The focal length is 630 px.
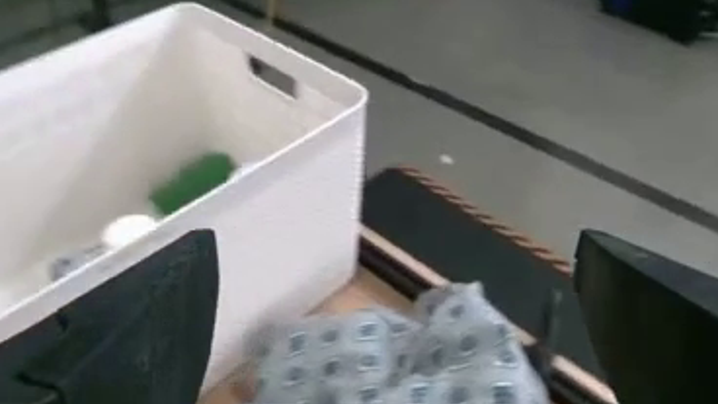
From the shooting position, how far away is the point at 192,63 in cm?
69.9

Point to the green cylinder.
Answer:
(190, 186)

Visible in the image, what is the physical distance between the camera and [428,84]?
8.159 feet

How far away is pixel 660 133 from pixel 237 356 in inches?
80.06

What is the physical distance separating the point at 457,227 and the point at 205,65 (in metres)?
1.30

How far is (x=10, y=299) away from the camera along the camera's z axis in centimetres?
64.9

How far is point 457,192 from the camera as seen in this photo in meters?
2.02

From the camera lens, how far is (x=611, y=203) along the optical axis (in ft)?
6.41

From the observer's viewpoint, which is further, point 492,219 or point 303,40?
point 303,40

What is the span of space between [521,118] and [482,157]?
0.907 ft

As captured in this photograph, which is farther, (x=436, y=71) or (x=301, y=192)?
(x=436, y=71)

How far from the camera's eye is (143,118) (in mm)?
694

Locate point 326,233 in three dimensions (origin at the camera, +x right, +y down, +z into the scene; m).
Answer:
(-0.028, 0.026, 0.560)

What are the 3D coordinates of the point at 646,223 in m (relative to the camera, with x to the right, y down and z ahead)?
(0.848, 0.060, 1.885)

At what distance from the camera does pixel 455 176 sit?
2.07 m

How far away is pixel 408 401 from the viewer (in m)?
0.45

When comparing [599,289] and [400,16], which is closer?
[599,289]

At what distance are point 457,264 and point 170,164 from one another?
1.17 metres
